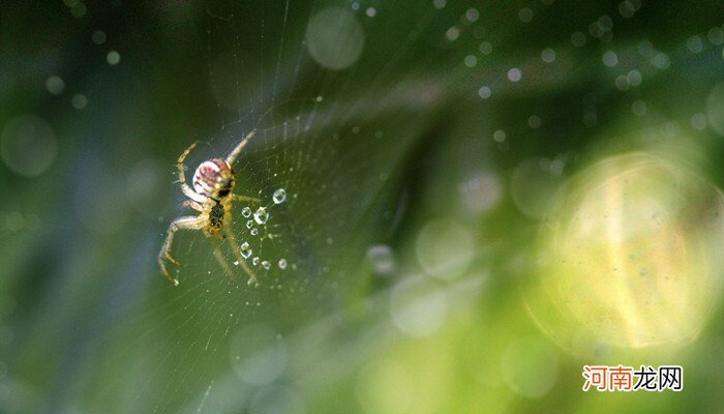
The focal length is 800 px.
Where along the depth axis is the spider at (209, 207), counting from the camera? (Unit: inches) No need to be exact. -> The range from the camera to the spider at (209, 207) is 3 inches.
